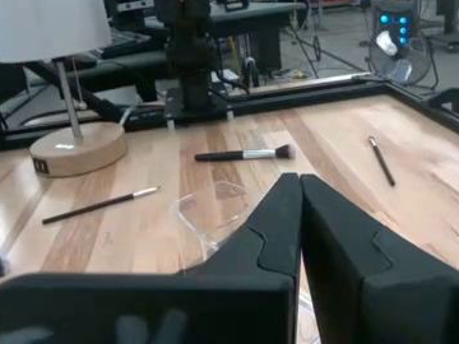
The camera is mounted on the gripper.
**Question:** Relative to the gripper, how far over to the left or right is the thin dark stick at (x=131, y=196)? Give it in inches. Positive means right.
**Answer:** -6.6

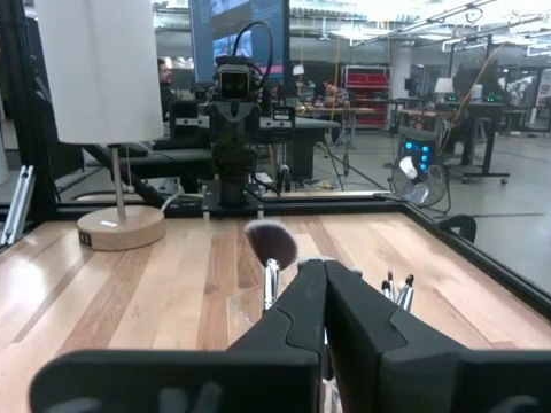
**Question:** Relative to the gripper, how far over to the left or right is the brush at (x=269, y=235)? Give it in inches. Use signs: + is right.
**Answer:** -1.1

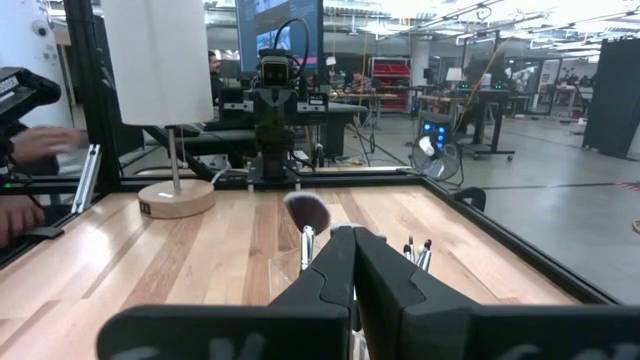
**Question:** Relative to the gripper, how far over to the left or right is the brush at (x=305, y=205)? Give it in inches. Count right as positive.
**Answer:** -1.1

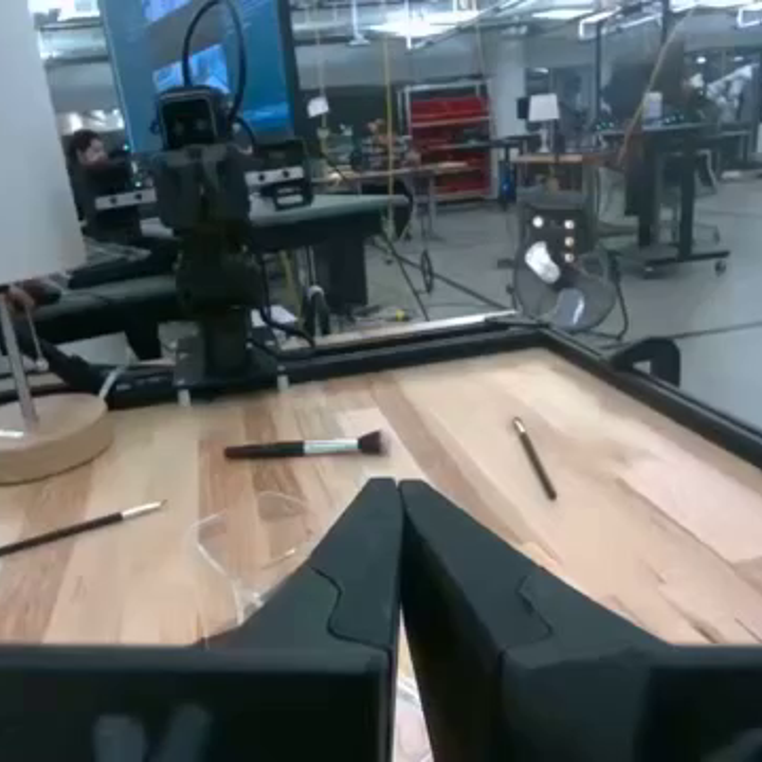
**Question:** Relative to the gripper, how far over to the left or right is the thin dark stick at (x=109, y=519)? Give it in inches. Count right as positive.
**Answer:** -6.9

